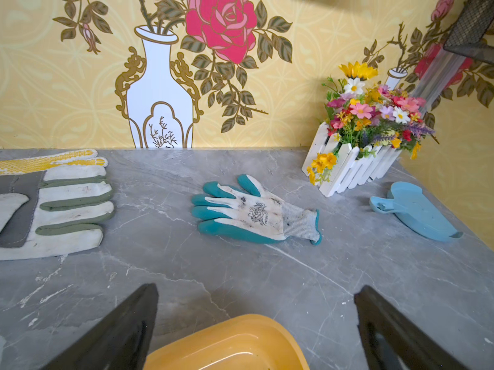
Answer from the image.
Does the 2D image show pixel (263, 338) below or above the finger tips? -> below
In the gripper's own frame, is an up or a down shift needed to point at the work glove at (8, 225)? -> down
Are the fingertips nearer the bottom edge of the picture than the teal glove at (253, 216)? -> yes
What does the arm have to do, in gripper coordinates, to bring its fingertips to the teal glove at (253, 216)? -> right 3 mm, then down 123 mm, then forward 224 mm
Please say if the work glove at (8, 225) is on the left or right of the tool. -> left
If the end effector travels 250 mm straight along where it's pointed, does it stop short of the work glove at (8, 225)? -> no
